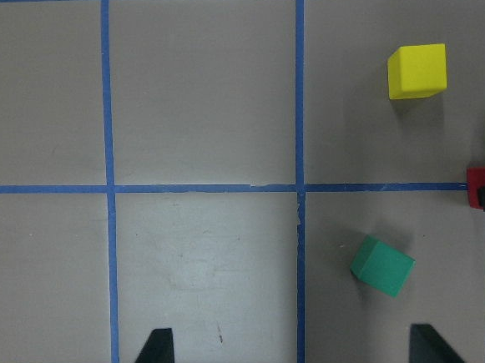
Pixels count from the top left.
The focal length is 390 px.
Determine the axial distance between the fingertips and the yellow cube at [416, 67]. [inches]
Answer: 11.2 in
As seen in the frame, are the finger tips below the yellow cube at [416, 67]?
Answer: Yes
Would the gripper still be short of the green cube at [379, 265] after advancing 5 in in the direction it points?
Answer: Yes
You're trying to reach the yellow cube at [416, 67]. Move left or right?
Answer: Right
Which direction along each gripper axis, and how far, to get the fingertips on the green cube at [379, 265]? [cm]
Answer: 12.1 cm right, 5.2 cm down, 27.1 cm forward
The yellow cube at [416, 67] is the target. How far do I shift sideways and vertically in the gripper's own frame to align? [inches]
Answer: 6.2 in right, 6.6 in up
